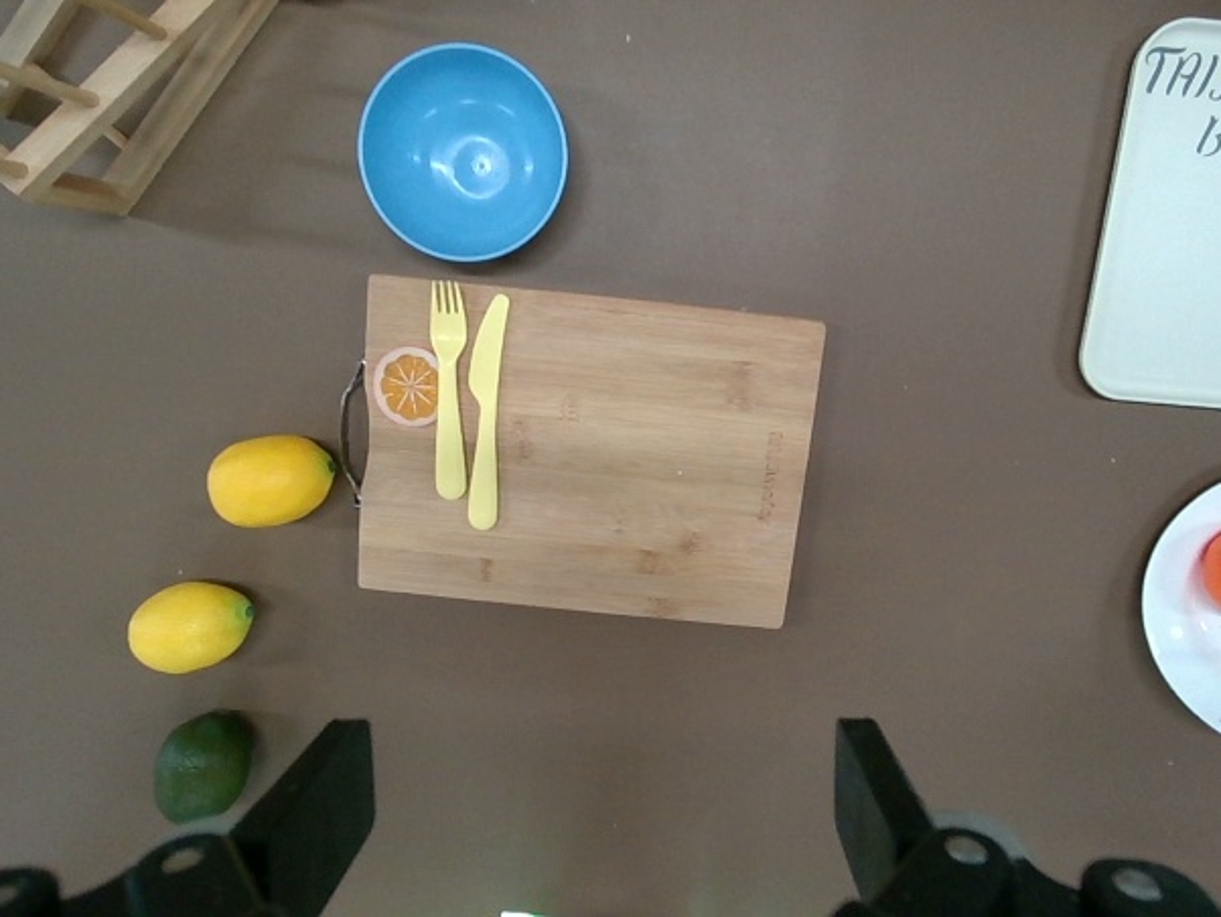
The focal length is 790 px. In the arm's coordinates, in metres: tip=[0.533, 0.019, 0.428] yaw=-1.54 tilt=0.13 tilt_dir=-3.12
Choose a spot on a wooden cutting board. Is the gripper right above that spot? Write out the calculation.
Wooden cutting board: pixel (656, 420)
Spot straight below the gripper: (642, 396)
Gap right in the image ≈ 0.009 m
Gap up in the image ≈ -0.018 m
Image right, in the arm's axes = (cos(yaw), sin(yaw)) = (cos(-1.54), sin(-1.54)) = (0.031, -1.000)
Image up, in the arm's axes = (-sin(yaw), cos(yaw)) = (1.000, 0.031)
Move = gap right × image right + gap up × image up = 0.009 × (0.031, -1.000) + (-0.018) × (1.000, 0.031) = (-0.018, -0.010) m
Target = tip + move = (0.533, 0.019) + (-0.018, -0.010) = (0.515, 0.009) m
Length of the move = √((-0.018)² + (-0.010)²) = 0.021 m
Lined up (within 0.02 m)? 0.021 ≥ 0.02, so no
